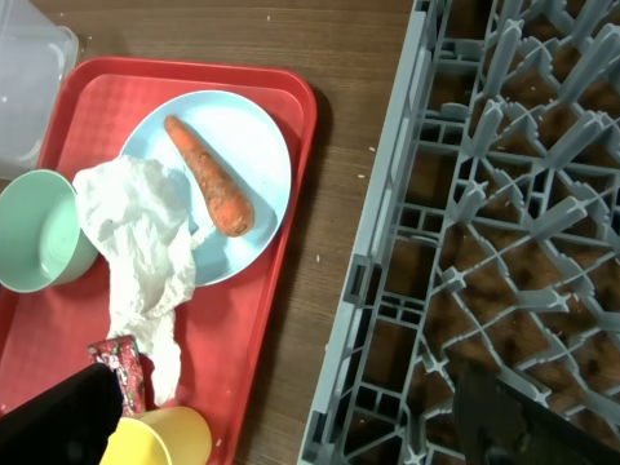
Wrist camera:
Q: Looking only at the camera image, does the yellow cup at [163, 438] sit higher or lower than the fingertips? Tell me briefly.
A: In the camera image, the yellow cup at [163, 438] appears lower than the fingertips.
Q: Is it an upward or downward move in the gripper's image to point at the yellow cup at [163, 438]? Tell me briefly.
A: Should be down.
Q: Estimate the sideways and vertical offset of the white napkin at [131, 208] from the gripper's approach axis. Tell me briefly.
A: Move the gripper 0.132 m left and 0.059 m down.
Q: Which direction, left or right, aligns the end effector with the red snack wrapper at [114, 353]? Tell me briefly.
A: I'm going with left.
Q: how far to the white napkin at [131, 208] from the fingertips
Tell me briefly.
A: About 0.298 m straight-line.
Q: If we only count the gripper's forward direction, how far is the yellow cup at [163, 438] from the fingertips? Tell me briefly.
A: 0.132 m forward.
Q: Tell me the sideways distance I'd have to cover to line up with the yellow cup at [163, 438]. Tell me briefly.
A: From here, 0.085 m left.
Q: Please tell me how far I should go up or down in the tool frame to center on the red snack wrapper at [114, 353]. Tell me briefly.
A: You'd move 0.191 m down.
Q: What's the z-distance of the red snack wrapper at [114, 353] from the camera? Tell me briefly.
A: 0.385 m from the camera.
